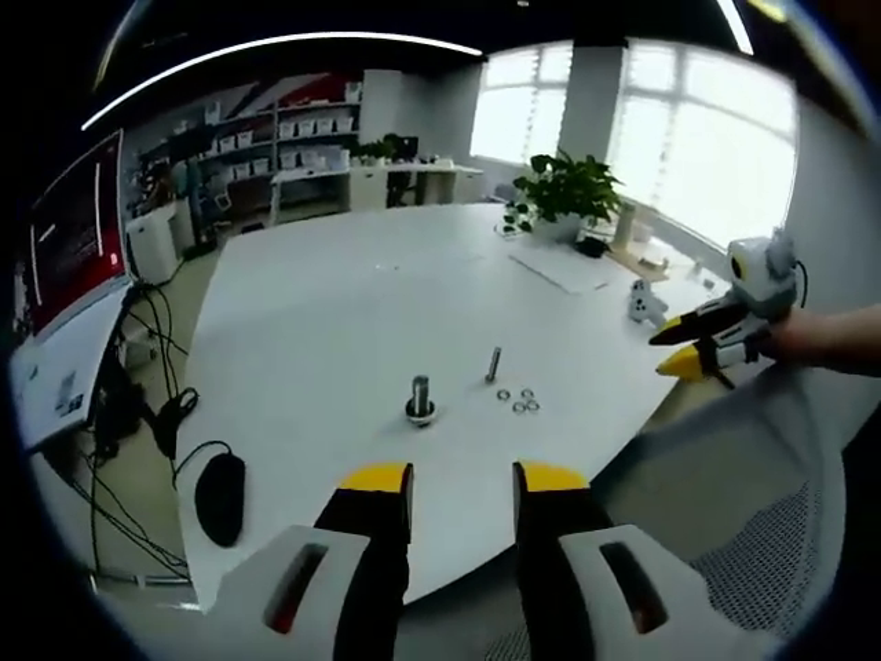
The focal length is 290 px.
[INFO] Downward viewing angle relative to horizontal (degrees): 37 deg
